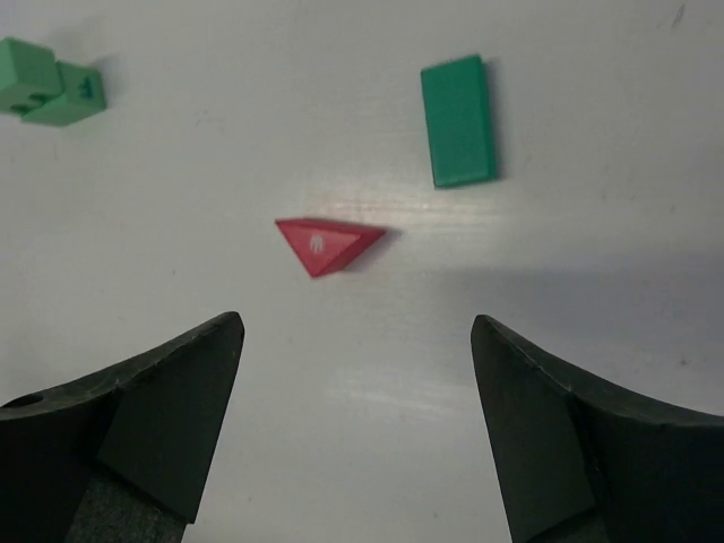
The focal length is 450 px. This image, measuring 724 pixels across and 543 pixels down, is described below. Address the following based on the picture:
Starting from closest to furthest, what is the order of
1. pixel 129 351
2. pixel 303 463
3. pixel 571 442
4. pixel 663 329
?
pixel 571 442 < pixel 663 329 < pixel 303 463 < pixel 129 351

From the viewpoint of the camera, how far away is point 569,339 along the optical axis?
22.1 cm

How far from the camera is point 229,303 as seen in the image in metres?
0.31

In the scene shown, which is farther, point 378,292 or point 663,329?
point 378,292

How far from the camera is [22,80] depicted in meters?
0.29

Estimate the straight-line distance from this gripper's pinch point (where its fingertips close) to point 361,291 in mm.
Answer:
118

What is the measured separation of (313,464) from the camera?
0.30 metres

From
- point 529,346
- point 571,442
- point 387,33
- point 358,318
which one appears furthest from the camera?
point 358,318

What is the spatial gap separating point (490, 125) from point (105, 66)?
0.974 feet

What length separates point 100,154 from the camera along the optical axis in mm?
349

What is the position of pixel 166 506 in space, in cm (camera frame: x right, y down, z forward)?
(-4.6, 5.3, 9.8)

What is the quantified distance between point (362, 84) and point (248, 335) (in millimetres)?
181

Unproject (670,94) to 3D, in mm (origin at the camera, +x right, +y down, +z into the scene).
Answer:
(130, -75, 190)

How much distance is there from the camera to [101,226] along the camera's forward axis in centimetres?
36.0

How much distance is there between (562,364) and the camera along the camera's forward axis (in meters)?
0.10

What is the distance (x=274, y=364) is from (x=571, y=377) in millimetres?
241

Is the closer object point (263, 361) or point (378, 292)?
point (378, 292)

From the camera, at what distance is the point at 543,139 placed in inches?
8.42

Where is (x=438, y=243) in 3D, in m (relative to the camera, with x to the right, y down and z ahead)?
(0.036, -0.013, 0.243)

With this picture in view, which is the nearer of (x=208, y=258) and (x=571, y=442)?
(x=571, y=442)

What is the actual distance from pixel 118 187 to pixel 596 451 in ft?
1.23

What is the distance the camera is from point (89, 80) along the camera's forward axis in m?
0.33

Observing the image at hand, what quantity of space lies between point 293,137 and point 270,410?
0.606 feet

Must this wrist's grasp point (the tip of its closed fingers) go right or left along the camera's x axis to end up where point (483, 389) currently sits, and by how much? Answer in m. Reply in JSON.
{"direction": "right", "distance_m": 0.039}

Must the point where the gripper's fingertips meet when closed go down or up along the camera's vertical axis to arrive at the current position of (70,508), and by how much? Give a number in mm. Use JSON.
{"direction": "down", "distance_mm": 19}

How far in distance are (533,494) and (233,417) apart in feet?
0.91

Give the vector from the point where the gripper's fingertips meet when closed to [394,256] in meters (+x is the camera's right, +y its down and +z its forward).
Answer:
(0.019, -0.026, 0.106)
